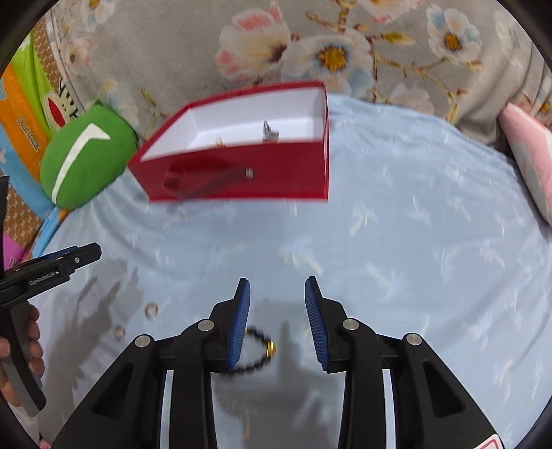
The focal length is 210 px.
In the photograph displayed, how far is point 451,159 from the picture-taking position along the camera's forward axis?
30.3 cm

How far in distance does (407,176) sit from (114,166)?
710 mm

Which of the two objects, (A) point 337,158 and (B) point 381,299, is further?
(A) point 337,158

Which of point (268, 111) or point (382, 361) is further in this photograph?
point (268, 111)

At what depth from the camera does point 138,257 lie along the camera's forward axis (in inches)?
10.22

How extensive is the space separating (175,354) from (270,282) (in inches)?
6.05

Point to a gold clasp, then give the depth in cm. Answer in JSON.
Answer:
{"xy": [270, 349], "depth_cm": 16.3}

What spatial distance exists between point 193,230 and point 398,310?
0.266 m

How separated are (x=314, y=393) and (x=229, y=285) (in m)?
0.135

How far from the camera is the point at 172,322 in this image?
19.0 cm

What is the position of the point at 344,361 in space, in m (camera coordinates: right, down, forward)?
(0.023, 0.044, 0.061)

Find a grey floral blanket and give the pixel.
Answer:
[310,45]

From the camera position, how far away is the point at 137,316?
0.196 meters

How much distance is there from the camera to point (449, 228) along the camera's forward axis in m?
0.217

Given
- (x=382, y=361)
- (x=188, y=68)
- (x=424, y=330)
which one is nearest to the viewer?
(x=382, y=361)

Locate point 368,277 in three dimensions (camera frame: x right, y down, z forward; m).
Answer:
(0.091, 0.045, 0.198)

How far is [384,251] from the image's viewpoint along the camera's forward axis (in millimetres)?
215

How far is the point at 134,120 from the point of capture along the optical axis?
1.538ft

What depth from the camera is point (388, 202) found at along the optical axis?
26.4cm
